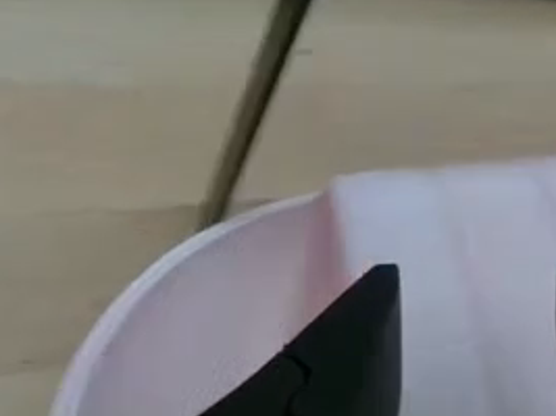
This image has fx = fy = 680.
the surface at 167,107 depth estimate: 0.250m
camera depth of the surface at 392,161: 0.263m
line length the surface at 392,161 to the surface at 19,209: 0.129m
camera-to-surface at 140,44 distance: 0.261m
range to the surface at 19,209: 0.221m
estimated depth of the surface at 17,53: 0.246m
